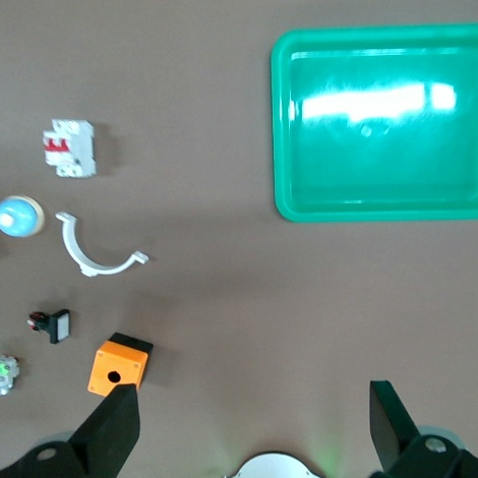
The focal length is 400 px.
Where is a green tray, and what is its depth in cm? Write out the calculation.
Location: (394, 116)
Opposite edges: (394, 27), (398, 218)
Apparent size = √((398 − 394)² + (218 − 27)²) = 191 px
Real size ≈ 26.1 cm
Distance = focal length × real size ÷ apparent size = 400 × 26.1 ÷ 191 = 54.7 cm
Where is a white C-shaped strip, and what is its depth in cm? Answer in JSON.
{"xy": [91, 269], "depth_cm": 63.1}
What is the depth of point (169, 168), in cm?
60.4
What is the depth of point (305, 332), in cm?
66.1
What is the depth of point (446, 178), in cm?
58.8
